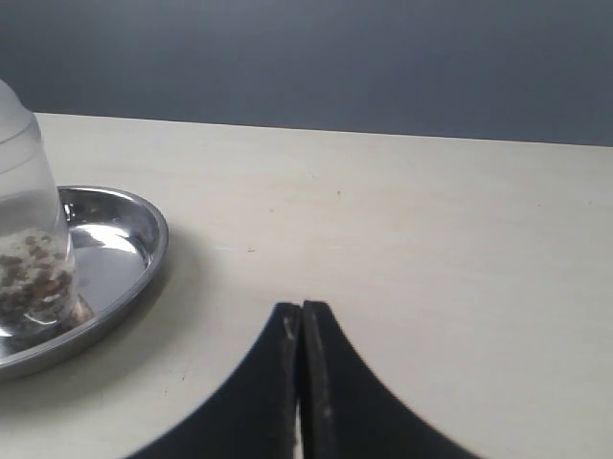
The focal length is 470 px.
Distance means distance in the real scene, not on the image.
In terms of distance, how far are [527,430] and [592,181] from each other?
318 millimetres

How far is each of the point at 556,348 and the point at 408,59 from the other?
22.10 inches

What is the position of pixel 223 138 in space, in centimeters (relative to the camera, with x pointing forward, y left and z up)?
(60.4, 10.4, 9.3)

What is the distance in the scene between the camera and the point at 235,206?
1.553ft

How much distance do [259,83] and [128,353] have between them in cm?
62.7

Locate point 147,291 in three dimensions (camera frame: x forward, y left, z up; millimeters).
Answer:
(370, 124, -63)

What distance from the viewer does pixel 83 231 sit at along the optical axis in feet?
1.395

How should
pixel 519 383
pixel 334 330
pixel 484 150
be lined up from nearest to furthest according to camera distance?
pixel 334 330 → pixel 519 383 → pixel 484 150

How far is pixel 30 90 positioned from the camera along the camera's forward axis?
968 millimetres

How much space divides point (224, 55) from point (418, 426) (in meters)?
0.838

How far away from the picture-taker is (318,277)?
38.2 cm

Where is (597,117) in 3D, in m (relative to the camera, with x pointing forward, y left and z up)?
(0.739, -0.452, 0.145)

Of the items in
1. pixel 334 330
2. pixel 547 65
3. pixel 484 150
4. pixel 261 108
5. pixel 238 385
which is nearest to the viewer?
pixel 238 385

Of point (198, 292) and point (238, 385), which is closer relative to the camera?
point (238, 385)

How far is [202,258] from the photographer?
405 mm

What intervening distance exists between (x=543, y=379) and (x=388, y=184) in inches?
9.78

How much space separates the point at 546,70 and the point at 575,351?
1.763 ft

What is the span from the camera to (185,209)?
1.538 ft

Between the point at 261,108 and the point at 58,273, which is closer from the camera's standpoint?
the point at 58,273

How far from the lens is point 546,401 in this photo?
0.948ft

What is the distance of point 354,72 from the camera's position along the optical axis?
31.48 inches

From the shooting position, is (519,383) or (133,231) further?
(133,231)

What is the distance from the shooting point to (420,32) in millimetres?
742
